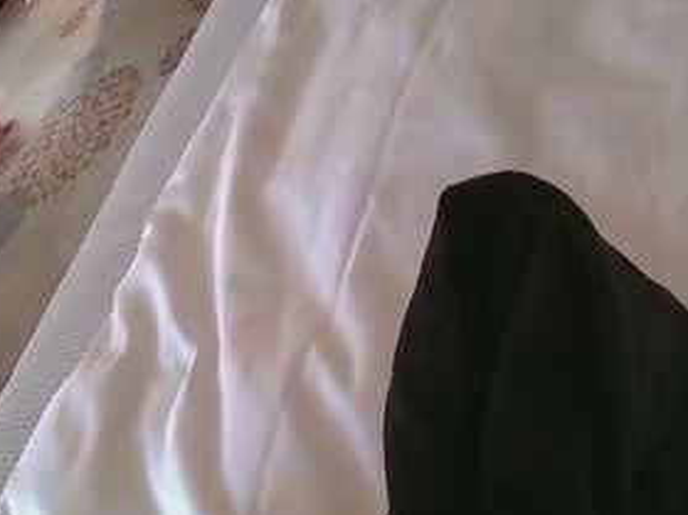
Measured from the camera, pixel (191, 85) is 1.39 m away.
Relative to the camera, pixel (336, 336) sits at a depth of 0.52 m.
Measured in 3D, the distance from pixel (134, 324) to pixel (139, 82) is 2.36 m.
